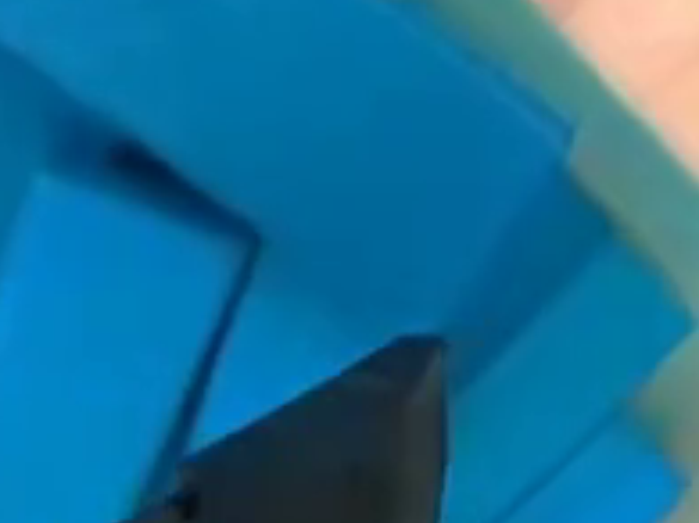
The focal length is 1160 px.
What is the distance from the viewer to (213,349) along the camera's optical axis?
0.507 ft

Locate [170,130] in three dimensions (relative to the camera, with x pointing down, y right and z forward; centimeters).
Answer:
(-1.6, -2.0, 14.5)

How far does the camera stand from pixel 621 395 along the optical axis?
0.19 metres

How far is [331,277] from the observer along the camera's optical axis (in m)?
0.15

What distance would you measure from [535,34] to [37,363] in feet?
0.29

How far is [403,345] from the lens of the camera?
107 mm

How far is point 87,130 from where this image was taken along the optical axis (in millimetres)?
155

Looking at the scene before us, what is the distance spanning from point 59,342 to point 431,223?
1.84 inches

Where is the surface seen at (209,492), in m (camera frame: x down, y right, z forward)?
(0.015, -0.009, 0.080)

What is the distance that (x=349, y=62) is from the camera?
0.470 feet

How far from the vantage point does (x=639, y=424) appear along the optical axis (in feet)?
0.67

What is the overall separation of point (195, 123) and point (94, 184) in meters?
0.01

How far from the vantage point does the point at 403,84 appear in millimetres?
144

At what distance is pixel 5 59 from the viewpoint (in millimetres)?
152

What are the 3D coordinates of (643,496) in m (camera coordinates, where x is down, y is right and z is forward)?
(0.040, 0.050, 0.195)
